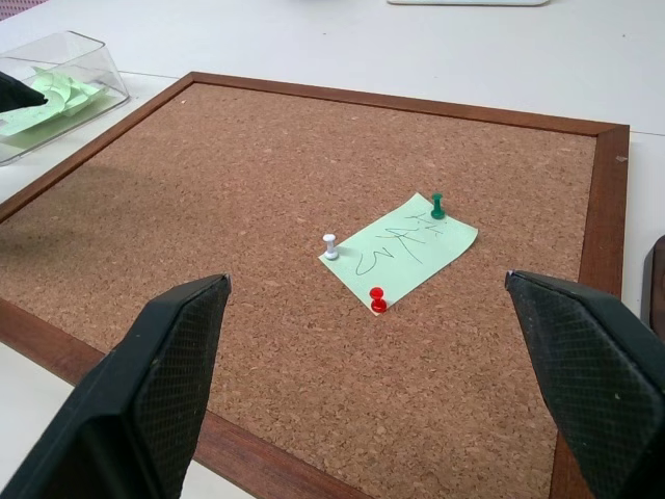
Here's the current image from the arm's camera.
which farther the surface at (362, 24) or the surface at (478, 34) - the surface at (362, 24)
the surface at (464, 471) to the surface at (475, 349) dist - 5.1 centimetres
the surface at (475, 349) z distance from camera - 17.9 centimetres
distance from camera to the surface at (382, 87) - 35.6 centimetres
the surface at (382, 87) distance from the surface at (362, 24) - 16.2 centimetres
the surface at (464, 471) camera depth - 14.7 centimetres
